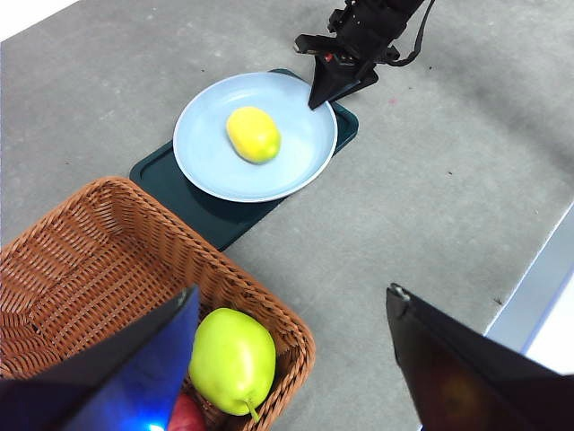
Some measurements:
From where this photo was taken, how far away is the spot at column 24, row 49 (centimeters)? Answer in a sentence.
Looking through the camera, the spot at column 24, row 49 is about 62cm away.
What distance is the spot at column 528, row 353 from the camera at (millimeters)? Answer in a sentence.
Relative to the camera, the spot at column 528, row 353 sits at a depth of 393mm.
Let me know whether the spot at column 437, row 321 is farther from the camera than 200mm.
No.
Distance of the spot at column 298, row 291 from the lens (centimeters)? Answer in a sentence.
Along the camera's viewing axis, the spot at column 298, row 291 is 43cm out.
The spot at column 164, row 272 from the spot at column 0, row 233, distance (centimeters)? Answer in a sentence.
A string stretched from the spot at column 164, row 272 to the spot at column 0, row 233 would measure 20cm.
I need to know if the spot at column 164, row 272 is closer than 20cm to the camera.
No.
